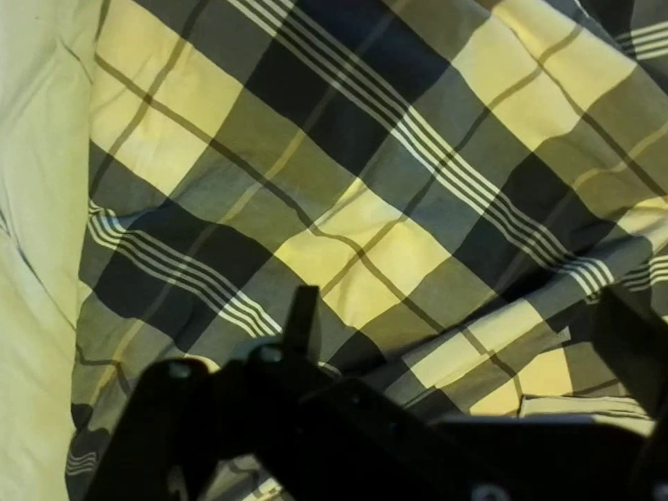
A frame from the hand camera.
does the point at (225, 24) sit further than 10 inches away from the lens
(Y/N)
Answer:
Y.
Where along the depth axis is the point at (141, 218), counting from the camera?
Answer:
Roughly 23 inches.
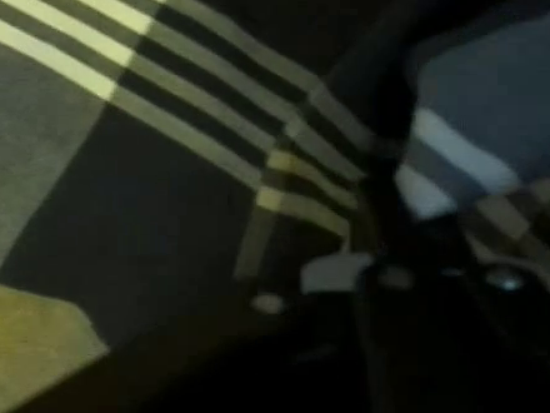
does the point at (113, 391) sit further than 3 inches away from the lens
(Y/N)
Answer:
Y.
Where along the depth axis is the point at (199, 179), counting from the camera?
Answer:
Roughly 10 inches.
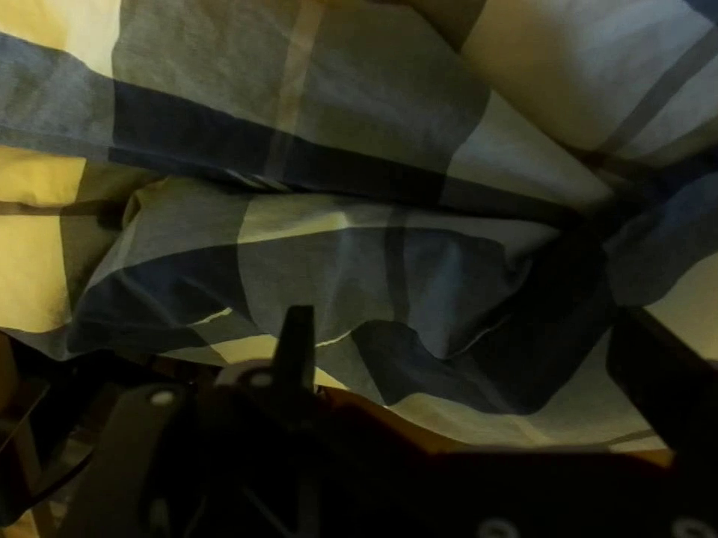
does the point at (633, 125) sit further than 20 inches away from the lens
(Y/N)
Answer:
N.
Where along the depth axis is the point at (217, 285), counting from the camera?
Answer:
Roughly 11 inches.
